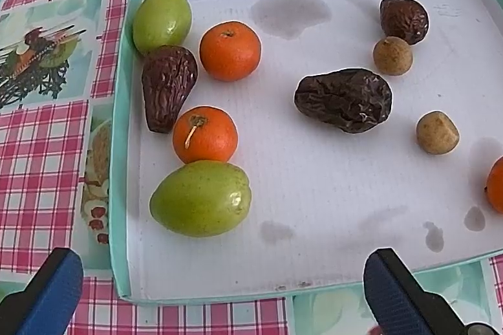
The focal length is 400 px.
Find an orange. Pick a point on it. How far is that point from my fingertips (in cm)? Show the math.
Where the fingertips would meet: pixel (224, 254), depth ≈ 12.9 cm
Orange: pixel (231, 50), depth ≈ 23.4 cm
Ahead = object depth - fingertip depth = 23.4 - 12.9 = 10.5 cm
Right of the fingertips ≈ 0.5 cm
Down from the fingertips ≈ -9.4 cm
Distance = sqrt(ahead^2 + right^2 + down^2) = sqrt(10.5^2 + 0.5^2 + (-9.4)^2) = 14.1 cm
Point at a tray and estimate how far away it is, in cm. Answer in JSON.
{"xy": [331, 196], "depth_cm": 21.3}
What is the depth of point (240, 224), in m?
0.213
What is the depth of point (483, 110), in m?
0.223
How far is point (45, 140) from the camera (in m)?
0.260
